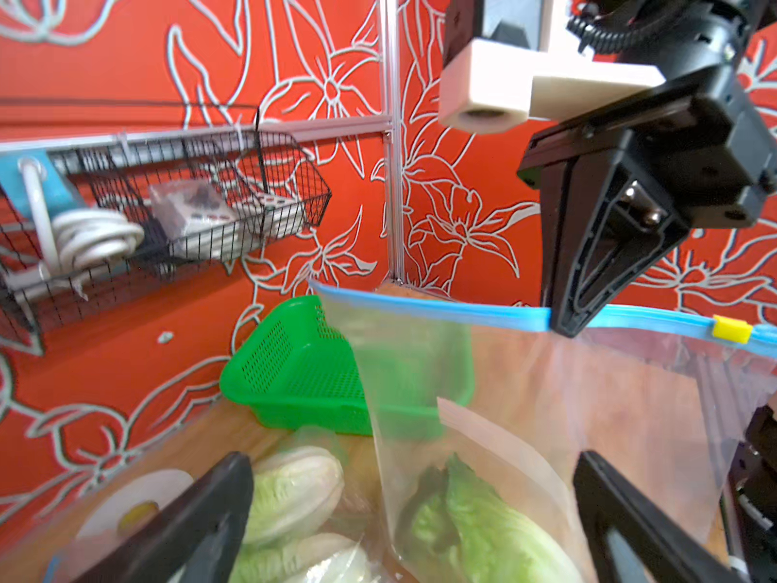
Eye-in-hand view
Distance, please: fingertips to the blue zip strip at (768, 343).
0.237 metres
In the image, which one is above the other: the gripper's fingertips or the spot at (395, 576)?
the gripper's fingertips
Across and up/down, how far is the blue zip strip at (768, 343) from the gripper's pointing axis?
right by 0.213 metres, then down by 0.032 metres
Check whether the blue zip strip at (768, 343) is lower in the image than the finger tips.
no
